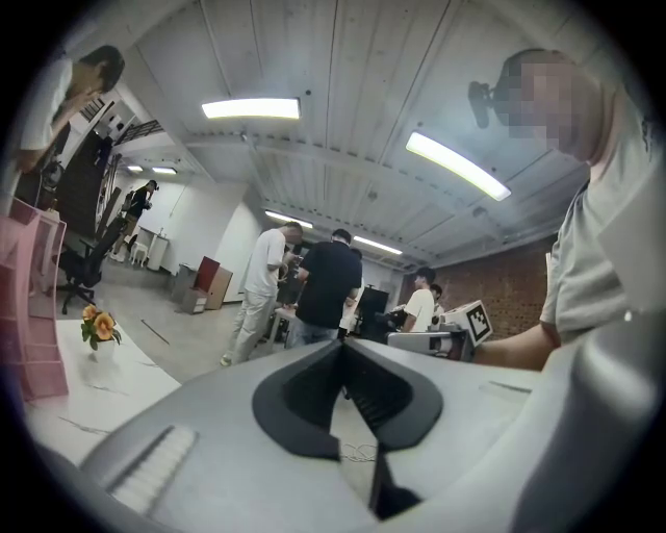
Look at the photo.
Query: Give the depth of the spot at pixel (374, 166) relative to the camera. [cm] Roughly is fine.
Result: Around 182cm
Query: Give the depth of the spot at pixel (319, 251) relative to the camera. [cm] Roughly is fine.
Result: Around 117cm
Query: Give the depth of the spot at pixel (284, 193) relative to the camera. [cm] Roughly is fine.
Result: Around 320cm
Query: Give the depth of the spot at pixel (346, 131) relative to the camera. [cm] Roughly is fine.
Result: Around 149cm
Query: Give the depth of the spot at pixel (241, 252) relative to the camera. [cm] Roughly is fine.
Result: Around 360cm
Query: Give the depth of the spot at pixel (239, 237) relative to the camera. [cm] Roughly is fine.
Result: Around 332cm
